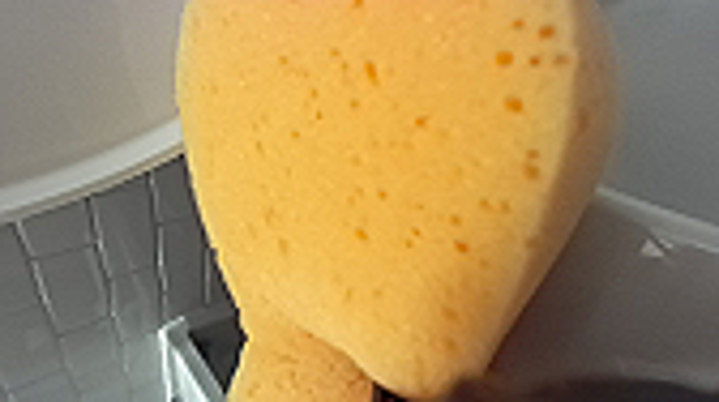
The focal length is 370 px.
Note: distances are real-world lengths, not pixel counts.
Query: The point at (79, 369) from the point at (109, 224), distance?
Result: That's roughly 28.6 centimeters.
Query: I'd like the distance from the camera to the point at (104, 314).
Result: Approximately 59.6 centimeters.
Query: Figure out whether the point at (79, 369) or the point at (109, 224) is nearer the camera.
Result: Should be the point at (109, 224).
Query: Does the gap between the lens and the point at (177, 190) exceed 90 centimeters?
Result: No.
